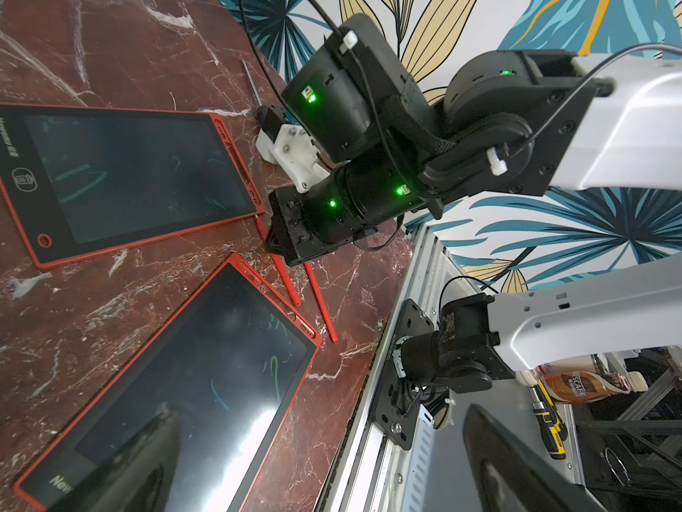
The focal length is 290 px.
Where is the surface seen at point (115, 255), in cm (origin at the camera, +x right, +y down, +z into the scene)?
(-20.2, 0.0, 24.2)

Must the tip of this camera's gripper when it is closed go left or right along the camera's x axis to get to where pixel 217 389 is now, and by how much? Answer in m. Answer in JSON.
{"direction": "left", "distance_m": 0.107}

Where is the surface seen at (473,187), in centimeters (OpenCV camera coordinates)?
(7.9, -3.8, 17.9)

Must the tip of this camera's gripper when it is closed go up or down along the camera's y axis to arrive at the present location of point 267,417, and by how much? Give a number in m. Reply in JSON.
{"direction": "down", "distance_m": 0.097}

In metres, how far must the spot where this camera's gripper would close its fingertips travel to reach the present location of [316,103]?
0.166

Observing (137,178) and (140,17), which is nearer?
(137,178)

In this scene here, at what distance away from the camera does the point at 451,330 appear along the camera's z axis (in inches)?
13.72

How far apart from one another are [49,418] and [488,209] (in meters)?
0.659

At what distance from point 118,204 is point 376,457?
37.7 centimetres

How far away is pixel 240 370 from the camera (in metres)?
0.274

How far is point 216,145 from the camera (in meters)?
0.355

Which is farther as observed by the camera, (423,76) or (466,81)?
(423,76)

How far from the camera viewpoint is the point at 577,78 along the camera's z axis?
6.06 inches

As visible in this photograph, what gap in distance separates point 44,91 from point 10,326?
208 millimetres

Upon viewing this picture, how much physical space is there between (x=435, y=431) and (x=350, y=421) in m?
0.147

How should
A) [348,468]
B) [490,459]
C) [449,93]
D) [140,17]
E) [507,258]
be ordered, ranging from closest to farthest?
[490,459] < [449,93] < [348,468] < [140,17] < [507,258]

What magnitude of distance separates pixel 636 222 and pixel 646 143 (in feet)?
1.574

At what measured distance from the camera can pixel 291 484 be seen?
10.64 inches

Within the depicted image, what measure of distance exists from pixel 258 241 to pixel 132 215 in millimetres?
131

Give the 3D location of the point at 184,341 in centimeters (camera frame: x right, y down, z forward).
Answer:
(-14.3, 7.3, 25.0)

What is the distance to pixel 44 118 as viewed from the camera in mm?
240

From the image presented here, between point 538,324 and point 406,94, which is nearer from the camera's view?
point 406,94

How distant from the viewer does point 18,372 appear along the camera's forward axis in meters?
0.180

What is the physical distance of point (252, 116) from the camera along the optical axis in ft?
1.390

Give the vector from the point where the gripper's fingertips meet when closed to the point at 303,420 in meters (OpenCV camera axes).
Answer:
(-0.034, 0.113, 0.206)

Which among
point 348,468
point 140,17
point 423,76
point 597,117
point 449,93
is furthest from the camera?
point 423,76

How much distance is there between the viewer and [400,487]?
0.346m
